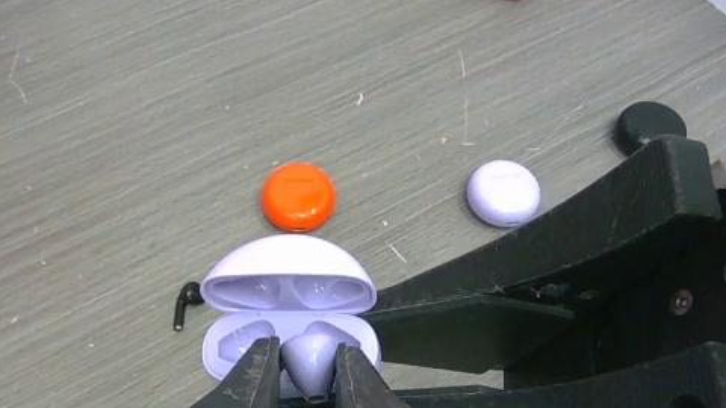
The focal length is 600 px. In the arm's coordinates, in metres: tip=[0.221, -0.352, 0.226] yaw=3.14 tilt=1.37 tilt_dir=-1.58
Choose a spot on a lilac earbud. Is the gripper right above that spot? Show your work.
Lilac earbud: at (312, 357)
Going straight down, the gripper lands at: (302, 360)
Error right in the picture ≈ 0.003 m
Error up in the picture ≈ 0.001 m
Picture right, in the arm's axes = (cos(yaw), sin(yaw)) = (cos(3.14), sin(3.14)) = (-1.000, 0.002)
Picture up, in the arm's axes = (-sin(yaw), cos(yaw)) = (-0.002, -1.000)
Move = error right × picture right + error up × picture up = 0.003 × (-1.000, 0.002) + 0.001 × (-0.002, -1.000) = (-0.003, -0.001) m
Goal = tip + move = (0.221, -0.352) + (-0.003, -0.001) = (0.218, -0.353) m
Length of the move = √((-0.003)² + (-0.001)²) = 0.003 m
Lined up (within 0.02 m)? 0.003 < 0.02, so yes
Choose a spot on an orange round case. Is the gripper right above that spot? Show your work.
Orange round case: at (298, 195)
Going straight down, the gripper lands at: (302, 360)
Error right in the picture ≈ 0.001 m
Error up in the picture ≈ 0.183 m
Picture right, in the arm's axes = (cos(yaw), sin(yaw)) = (cos(3.14), sin(3.14)) = (-1.000, 0.002)
Picture up, in the arm's axes = (-sin(yaw), cos(yaw)) = (-0.002, -1.000)
Move = error right × picture right + error up × picture up = 0.001 × (-1.000, 0.002) + 0.183 × (-0.002, -1.000) = (-0.001, -0.183) m
Goal = tip + move = (0.221, -0.352) + (-0.001, -0.183) = (0.220, -0.535) m
Length of the move = √((-0.001)² + (-0.183)²) = 0.183 m
Lined up (within 0.02 m)? 0.183 ≥ 0.02, so no
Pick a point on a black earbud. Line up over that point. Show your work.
Black earbud: at (183, 299)
Going straight down, the gripper lands at: (302, 360)
Error right in the picture ≈ -0.070 m
Error up in the picture ≈ 0.114 m
Picture right, in the arm's axes = (cos(yaw), sin(yaw)) = (cos(3.14), sin(3.14)) = (-1.000, 0.002)
Picture up, in the arm's axes = (-sin(yaw), cos(yaw)) = (-0.002, -1.000)
Move = error right × picture right + error up × picture up = -0.070 × (-1.000, 0.002) + 0.114 × (-0.002, -1.000) = (0.070, -0.114) m
Goal = tip + move = (0.221, -0.352) + (0.070, -0.114) = (0.291, -0.466) m
Length of the move = √(0.070² + (-0.114)²) = 0.134 m
Lined up already (within 0.02 m)? 0.134 ≥ 0.02, so no
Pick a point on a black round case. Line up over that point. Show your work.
Black round case: at (648, 123)
Going straight down, the gripper lands at: (302, 360)
Error right in the picture ≈ 0.254 m
Error up in the picture ≈ 0.253 m
Picture right, in the arm's axes = (cos(yaw), sin(yaw)) = (cos(3.14), sin(3.14)) = (-1.000, 0.002)
Picture up, in the arm's axes = (-sin(yaw), cos(yaw)) = (-0.002, -1.000)
Move = error right × picture right + error up × picture up = 0.254 × (-1.000, 0.002) + 0.253 × (-0.002, -1.000) = (-0.255, -0.252) m
Goal = tip + move = (0.221, -0.352) + (-0.255, -0.252) = (-0.034, -0.604) m
Length of the move = √((-0.255)² + (-0.252)²) = 0.359 m
Lined up already (within 0.02 m)? 0.359 ≥ 0.02, so no
